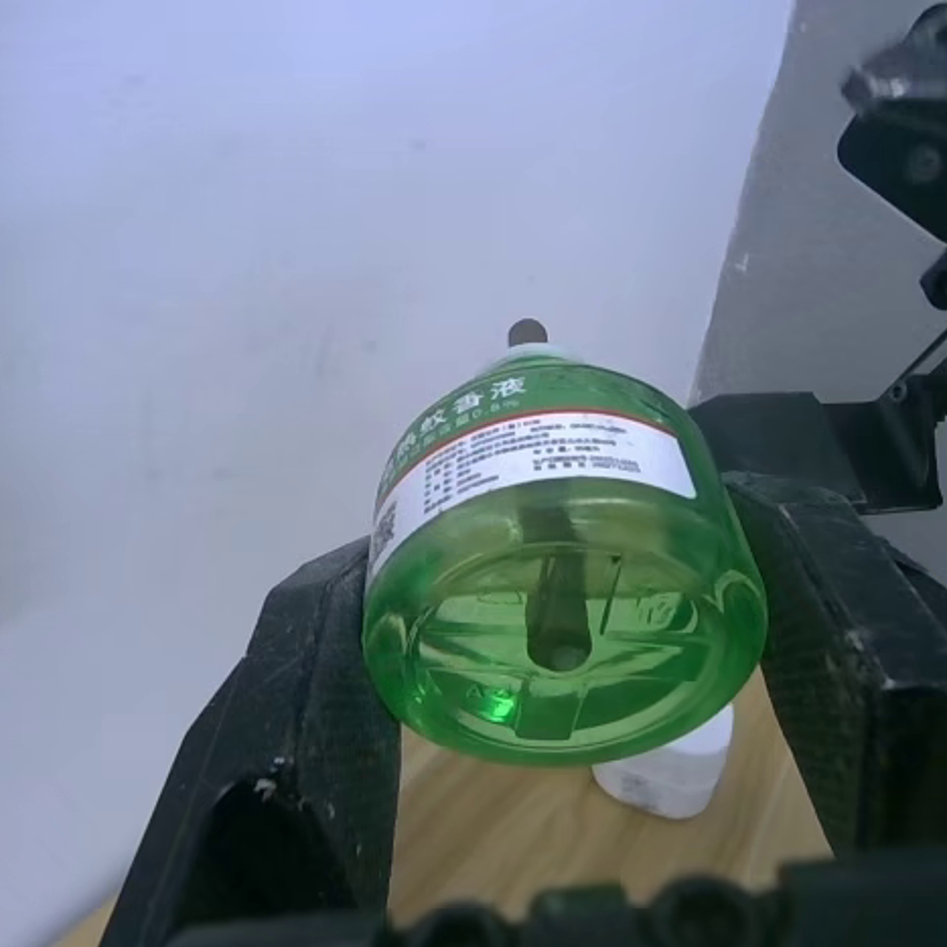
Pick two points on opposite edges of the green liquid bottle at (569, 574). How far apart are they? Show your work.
Real span ~ 4.8 cm
Opposite edges: (552, 763), (588, 367)
Apparent span = sqrt((588 - 552)**2 + (763 - 367)**2) = 398 px
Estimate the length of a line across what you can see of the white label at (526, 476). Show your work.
Real span ~ 3.4 cm
Opposite edges: (375, 513), (675, 440)
Apparent span = sqrt((675 - 375)**2 + (513 - 440)**2) = 309 px
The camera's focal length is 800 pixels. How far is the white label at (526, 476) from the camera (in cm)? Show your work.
Distance from the camera = focal length * real span / apparent span = 800 * 3.4 / 309 = 8.8 cm
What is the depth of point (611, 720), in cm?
9.4
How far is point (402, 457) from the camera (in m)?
0.095
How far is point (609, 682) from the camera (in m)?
0.090
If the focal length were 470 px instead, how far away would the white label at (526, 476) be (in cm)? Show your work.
Distance from the camera = focal length * real span / apparent span = 470 * 3.4 / 309 = 5.2 cm
